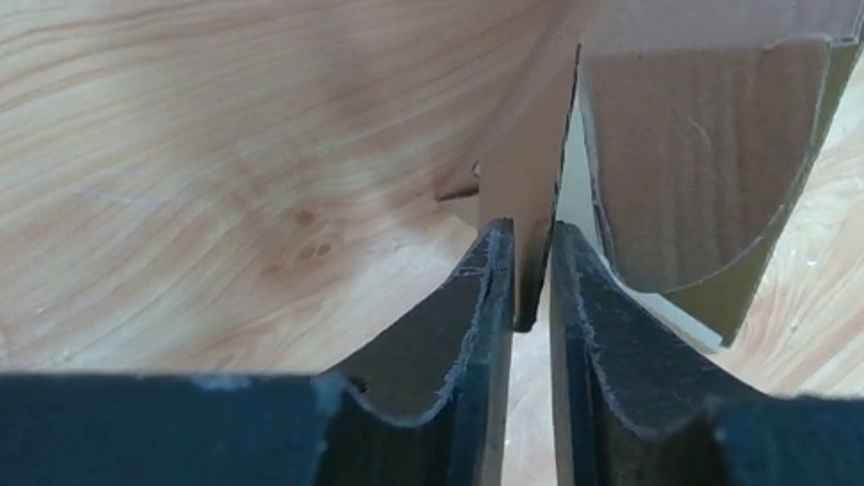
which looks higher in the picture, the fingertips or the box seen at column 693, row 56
The box seen at column 693, row 56.
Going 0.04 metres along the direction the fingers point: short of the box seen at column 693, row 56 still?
No.
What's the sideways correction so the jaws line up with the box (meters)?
0.029 metres right.
